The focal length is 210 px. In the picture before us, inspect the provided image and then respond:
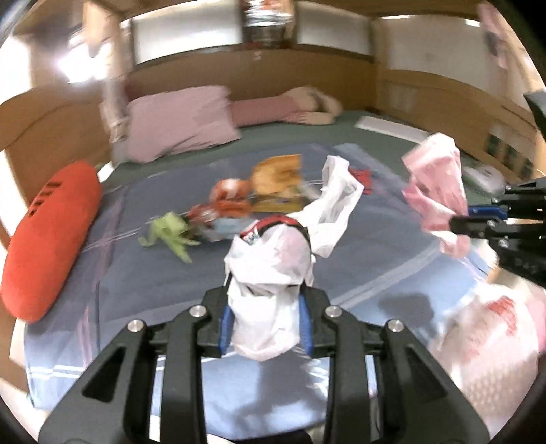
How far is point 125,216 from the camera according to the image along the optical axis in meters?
0.451

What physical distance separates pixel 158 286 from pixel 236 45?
1.501m

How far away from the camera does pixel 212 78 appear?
1.099 meters

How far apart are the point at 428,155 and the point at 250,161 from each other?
562 millimetres

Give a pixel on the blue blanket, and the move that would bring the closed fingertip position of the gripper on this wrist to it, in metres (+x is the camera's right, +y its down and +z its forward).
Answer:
(153, 273), offset (-0.191, 0.057, 0.185)

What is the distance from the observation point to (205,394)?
0.174 metres

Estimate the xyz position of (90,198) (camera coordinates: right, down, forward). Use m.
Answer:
(-0.463, -0.058, 0.412)

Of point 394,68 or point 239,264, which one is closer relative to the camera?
point 239,264

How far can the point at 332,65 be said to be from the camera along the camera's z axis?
47.63 inches

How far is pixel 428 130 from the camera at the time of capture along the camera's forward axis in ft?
3.428

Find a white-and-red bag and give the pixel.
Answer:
(494, 341)

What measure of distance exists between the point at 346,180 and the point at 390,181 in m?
0.495

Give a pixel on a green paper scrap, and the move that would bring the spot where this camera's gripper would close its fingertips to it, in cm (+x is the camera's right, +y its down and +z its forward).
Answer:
[171, 229], offset (-16.4, -1.9, 21.0)

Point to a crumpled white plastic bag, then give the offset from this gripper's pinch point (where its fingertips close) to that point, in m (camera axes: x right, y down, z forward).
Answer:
[273, 273], offset (0.004, -0.012, -0.043)

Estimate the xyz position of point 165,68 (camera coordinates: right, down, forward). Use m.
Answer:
(-0.634, -0.969, 0.960)

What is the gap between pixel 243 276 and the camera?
8.8 cm

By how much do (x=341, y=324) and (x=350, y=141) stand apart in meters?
0.887

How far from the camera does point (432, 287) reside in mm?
255

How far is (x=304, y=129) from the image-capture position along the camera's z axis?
3.053ft

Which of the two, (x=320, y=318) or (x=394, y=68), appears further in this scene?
(x=394, y=68)

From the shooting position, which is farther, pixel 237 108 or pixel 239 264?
pixel 237 108
